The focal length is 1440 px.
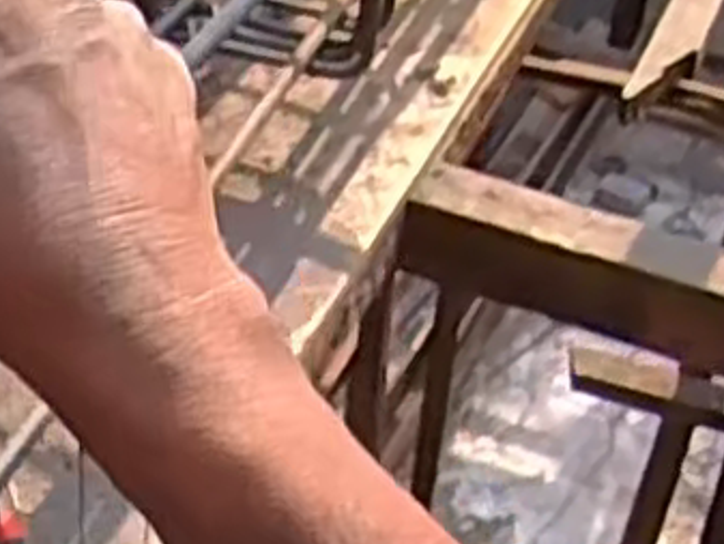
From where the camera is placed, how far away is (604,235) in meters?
0.920

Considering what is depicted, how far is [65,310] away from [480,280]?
0.647 meters

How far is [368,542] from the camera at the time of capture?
315 millimetres

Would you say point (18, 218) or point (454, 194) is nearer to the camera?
point (18, 218)

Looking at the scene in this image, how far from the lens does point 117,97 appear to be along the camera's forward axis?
32.8cm

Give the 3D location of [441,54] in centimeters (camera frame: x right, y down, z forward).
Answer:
(5.6, -15.6, 105.0)

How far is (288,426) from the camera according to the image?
1.051ft

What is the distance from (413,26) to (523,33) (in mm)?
89

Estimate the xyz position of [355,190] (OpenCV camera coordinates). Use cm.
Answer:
(-0.5, -5.1, 91.2)

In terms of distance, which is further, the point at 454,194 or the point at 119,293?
the point at 454,194

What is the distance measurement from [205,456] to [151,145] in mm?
75

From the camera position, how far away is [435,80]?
102.4 centimetres

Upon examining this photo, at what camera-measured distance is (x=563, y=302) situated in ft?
3.024

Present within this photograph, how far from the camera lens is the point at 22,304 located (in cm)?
31.0

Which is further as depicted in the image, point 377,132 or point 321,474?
point 377,132

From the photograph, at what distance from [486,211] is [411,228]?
5.5 cm

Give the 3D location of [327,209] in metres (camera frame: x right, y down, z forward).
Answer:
(-0.022, -0.038, 0.892)

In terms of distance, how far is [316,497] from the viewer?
314 millimetres

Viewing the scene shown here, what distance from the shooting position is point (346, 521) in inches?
12.41

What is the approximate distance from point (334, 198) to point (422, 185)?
67 mm

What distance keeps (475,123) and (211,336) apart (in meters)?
0.713
